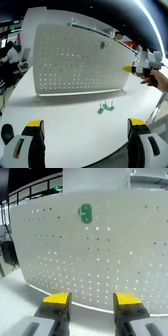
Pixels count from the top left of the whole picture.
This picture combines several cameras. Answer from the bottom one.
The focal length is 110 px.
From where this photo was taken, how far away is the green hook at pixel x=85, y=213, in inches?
9.4 in.
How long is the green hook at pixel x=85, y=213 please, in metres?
0.045 m.
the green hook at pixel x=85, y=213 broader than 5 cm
Nope.
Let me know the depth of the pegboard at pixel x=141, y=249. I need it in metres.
0.221 m.
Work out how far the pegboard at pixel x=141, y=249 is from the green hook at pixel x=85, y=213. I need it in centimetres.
14.8 cm.
